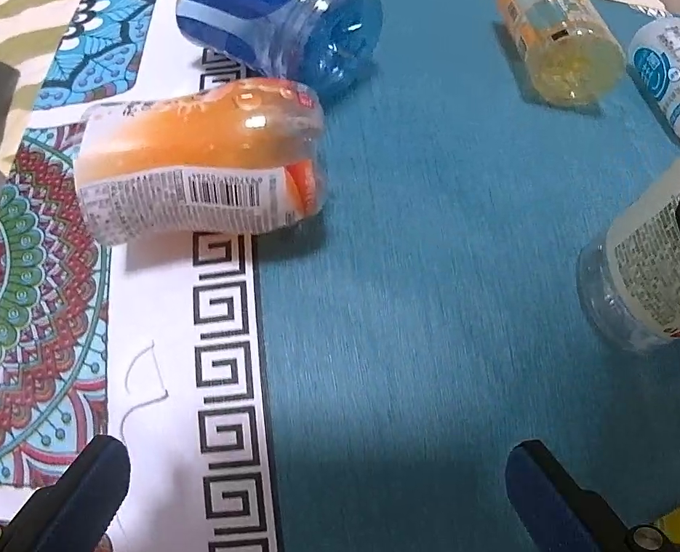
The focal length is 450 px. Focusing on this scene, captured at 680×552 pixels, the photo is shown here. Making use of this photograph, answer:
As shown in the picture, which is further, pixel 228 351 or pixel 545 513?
pixel 228 351

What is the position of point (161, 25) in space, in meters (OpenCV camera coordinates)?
(-0.109, -0.160, 0.235)

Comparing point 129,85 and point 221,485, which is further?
point 129,85

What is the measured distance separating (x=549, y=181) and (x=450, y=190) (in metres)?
0.057

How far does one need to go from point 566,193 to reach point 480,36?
12.3 centimetres

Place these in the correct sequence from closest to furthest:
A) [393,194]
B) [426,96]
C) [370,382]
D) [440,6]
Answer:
[370,382] < [393,194] < [426,96] < [440,6]

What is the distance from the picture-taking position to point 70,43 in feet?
0.742

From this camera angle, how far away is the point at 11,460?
0.132 meters

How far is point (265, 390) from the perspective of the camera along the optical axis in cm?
16.0

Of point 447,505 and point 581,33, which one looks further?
point 581,33

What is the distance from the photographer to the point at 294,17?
0.165 metres

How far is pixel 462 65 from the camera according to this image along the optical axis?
236 millimetres

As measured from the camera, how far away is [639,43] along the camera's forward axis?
230 millimetres

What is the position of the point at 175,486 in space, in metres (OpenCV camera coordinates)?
(-0.060, 0.076, 0.143)

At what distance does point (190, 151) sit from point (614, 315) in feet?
0.568

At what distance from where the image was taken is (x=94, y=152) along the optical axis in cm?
13.0

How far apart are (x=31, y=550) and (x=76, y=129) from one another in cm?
21.3

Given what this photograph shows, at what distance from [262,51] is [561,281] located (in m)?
0.166

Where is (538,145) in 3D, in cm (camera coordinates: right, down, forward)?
(10.6, -7.1, 21.7)

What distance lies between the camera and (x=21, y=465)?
0.132m

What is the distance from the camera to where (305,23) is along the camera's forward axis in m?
0.166

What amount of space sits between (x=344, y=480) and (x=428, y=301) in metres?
0.077

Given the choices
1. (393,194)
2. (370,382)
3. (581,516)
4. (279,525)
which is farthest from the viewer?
(393,194)
